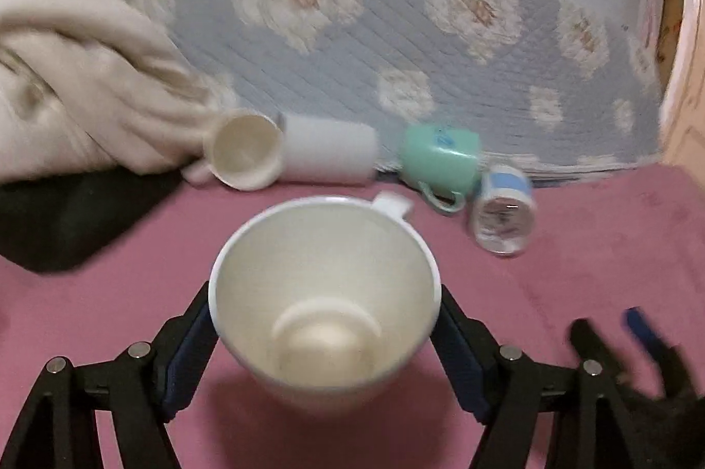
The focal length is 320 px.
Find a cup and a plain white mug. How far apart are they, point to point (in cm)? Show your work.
Cup: pixel (440, 160), depth: about 34.3 cm
Plain white mug: pixel (322, 150), depth: about 33.5 cm
Difference in the image plane: about 13.4 cm
Depth difference = 34.3 - 33.5 = 0.8 cm
Total distance = sqrt(difference in the image plane^2 + depth difference^2) = sqrt(13.4^2 + 0.8^2) = 13.4 cm
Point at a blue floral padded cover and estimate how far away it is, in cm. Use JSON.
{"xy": [385, 32], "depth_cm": 42.2}
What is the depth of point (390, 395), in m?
0.185
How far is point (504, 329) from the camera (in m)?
0.232
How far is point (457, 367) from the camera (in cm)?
7.9
